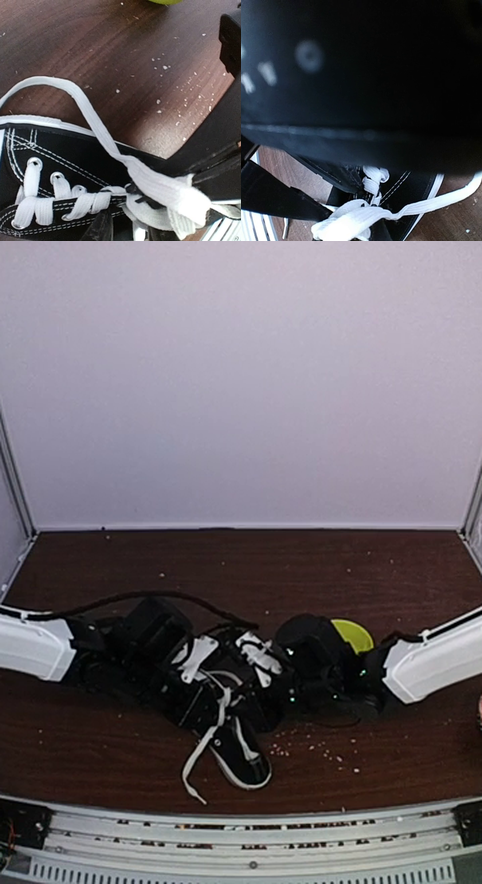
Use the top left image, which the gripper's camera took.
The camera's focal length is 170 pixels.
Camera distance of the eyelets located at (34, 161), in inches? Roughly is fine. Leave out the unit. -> 4
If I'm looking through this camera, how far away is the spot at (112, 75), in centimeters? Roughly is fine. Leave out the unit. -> 15
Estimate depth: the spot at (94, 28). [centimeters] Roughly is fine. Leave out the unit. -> 15
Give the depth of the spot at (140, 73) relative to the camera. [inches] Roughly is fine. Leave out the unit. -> 6
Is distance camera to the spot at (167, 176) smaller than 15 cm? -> Yes
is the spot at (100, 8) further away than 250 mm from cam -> No
